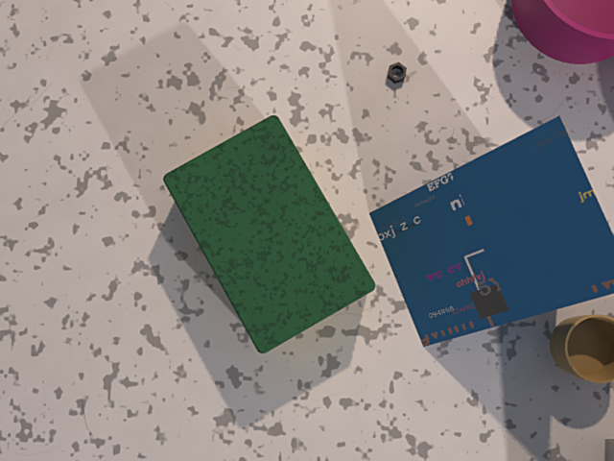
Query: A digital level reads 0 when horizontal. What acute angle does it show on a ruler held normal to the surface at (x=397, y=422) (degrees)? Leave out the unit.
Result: 90
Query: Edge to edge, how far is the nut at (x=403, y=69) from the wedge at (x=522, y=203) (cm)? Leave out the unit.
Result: 6
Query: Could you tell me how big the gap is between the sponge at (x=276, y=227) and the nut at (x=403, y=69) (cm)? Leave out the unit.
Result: 7
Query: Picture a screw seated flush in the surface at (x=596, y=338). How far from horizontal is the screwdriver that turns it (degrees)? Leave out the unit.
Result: 90
